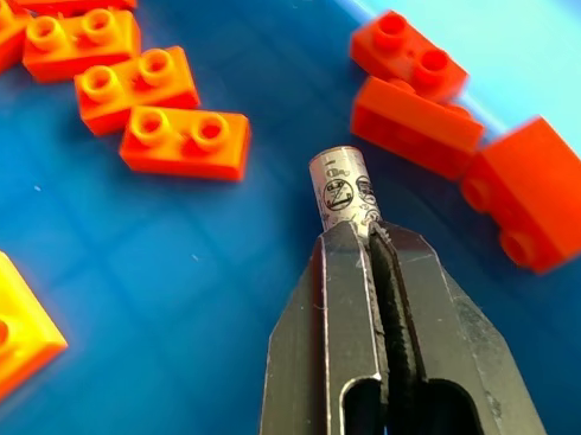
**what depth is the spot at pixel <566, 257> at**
4.0in

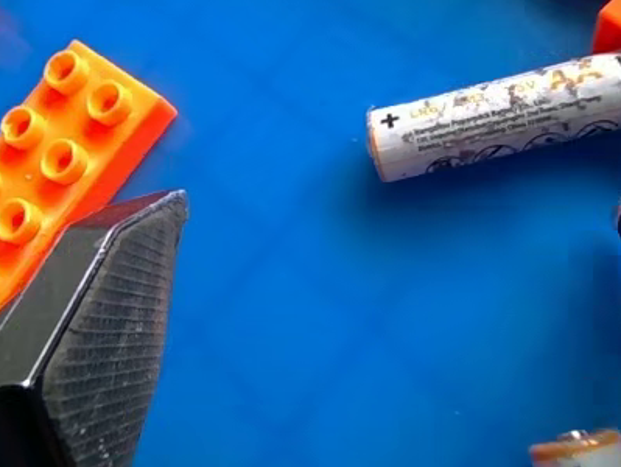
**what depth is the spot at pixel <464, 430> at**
4.0in

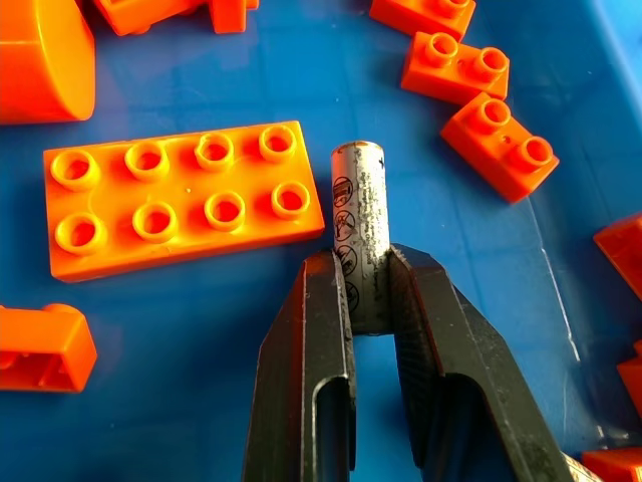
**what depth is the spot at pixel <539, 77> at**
5.1in

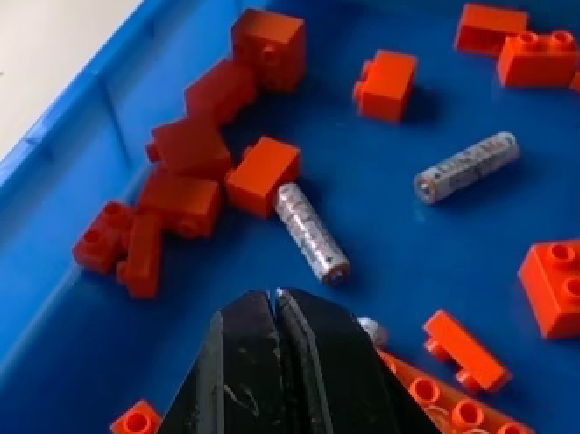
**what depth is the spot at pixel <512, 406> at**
9.2in

